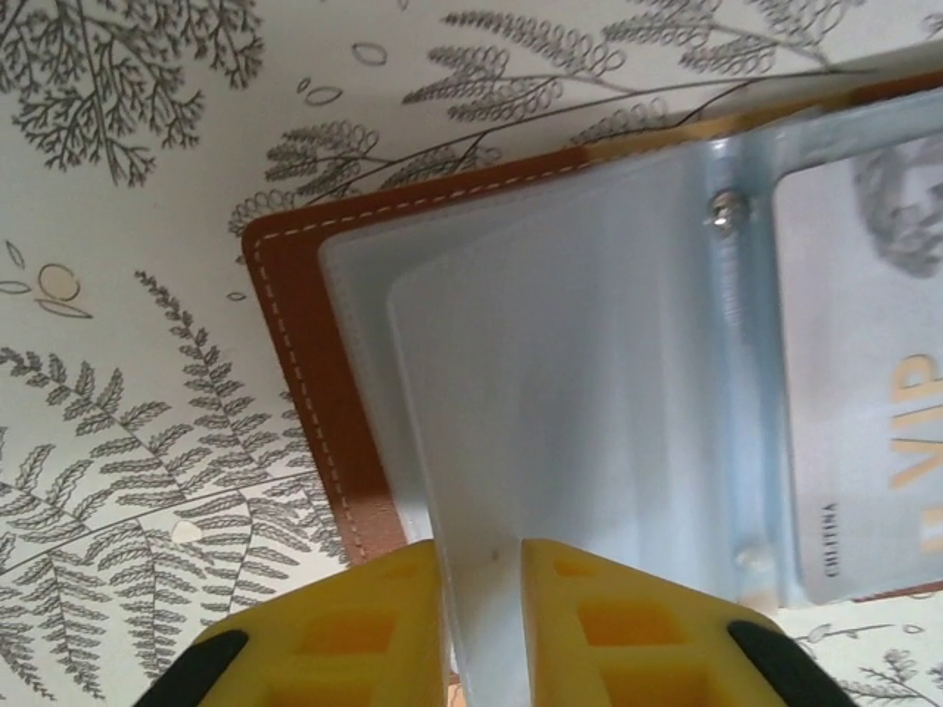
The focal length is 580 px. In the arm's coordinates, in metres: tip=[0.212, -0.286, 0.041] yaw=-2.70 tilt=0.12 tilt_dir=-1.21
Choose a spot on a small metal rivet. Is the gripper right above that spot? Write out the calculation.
Small metal rivet: at (722, 211)
Spot straight below the gripper: (485, 513)
Error right in the picture: about 0.041 m
Error up in the picture: about 0.054 m
Picture right, in the arm's axes = (cos(yaw), sin(yaw)) = (cos(-2.70), sin(-2.70)) = (-0.904, -0.427)
Picture up, in the arm's axes = (-sin(yaw), cos(yaw)) = (0.427, -0.904)
Move = error right * picture right + error up * picture up = 0.041 * (-0.904, -0.427) + 0.054 * (0.427, -0.904) = (-0.014, -0.066) m
Target = tip + move = (0.212, -0.286) + (-0.014, -0.066) = (0.198, -0.352) m
Distance to move = sqrt((-0.014)^2 + (-0.066)^2) = 0.067 m
Lined up (within 0.02 m)? 0.067 >= 0.02, so no
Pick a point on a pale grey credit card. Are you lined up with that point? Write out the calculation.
Pale grey credit card: at (870, 368)
Spot straight below the gripper: (485, 513)
Error right in the picture: about 0.068 m
Error up in the picture: about 0.027 m
Picture right, in the arm's axes = (cos(yaw), sin(yaw)) = (cos(-2.70), sin(-2.70)) = (-0.904, -0.427)
Picture up, in the arm's axes = (-sin(yaw), cos(yaw)) = (0.427, -0.904)
Move = error right * picture right + error up * picture up = 0.068 * (-0.904, -0.427) + 0.027 * (0.427, -0.904) = (-0.050, -0.053) m
Target = tip + move = (0.212, -0.286) + (-0.050, -0.053) = (0.162, -0.339) m
Distance to move = sqrt((-0.050)^2 + (-0.053)^2) = 0.073 m
Lined up (within 0.02 m)? 0.073 >= 0.02, so no
